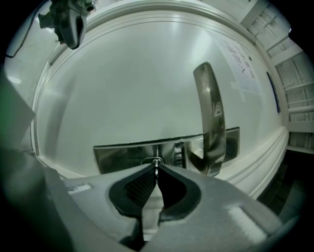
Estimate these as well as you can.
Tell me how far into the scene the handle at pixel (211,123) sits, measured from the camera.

approx. 6.6 cm

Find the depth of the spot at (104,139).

approx. 13.1 cm

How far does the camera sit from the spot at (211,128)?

approx. 6.6 cm

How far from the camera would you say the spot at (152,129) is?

approx. 12.9 cm

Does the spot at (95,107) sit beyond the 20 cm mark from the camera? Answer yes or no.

no

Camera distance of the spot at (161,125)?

approx. 12.9 cm

